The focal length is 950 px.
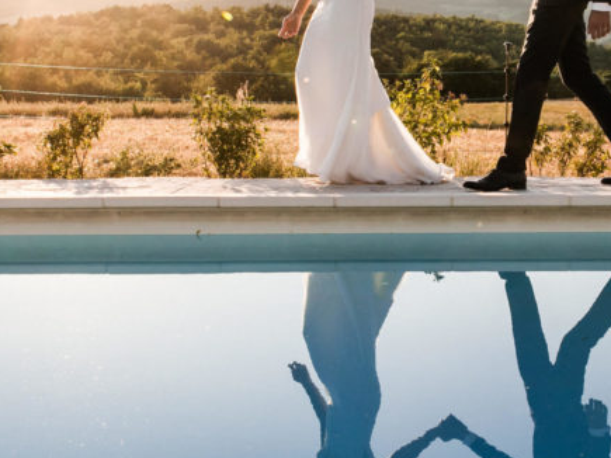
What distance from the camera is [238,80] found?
24.3m

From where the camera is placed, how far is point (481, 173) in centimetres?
671

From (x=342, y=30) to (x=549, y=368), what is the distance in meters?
2.55

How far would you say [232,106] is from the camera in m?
6.69

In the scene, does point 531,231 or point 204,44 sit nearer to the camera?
point 531,231

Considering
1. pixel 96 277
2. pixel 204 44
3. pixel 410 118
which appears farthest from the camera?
pixel 204 44

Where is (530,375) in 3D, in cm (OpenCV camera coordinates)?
(71, 46, 295)

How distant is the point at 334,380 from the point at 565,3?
2.58 metres

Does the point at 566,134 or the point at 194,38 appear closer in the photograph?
the point at 566,134

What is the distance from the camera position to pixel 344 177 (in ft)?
17.3

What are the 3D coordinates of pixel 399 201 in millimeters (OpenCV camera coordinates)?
(462, -133, 4623)

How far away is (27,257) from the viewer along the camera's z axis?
4.77m

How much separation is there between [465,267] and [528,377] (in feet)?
4.55

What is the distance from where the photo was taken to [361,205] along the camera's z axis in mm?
4666

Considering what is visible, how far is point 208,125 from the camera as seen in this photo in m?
6.98

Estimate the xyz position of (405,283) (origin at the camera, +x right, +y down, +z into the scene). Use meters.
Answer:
(0.43, 0.23, 4.06)

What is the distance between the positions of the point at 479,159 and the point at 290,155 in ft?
7.14

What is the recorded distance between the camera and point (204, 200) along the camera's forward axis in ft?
15.9

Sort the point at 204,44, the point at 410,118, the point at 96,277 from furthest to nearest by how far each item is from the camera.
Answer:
the point at 204,44 → the point at 410,118 → the point at 96,277

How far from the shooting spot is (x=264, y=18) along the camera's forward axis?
4044 cm

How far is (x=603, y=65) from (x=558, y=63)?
4130 cm

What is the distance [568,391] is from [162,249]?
246cm
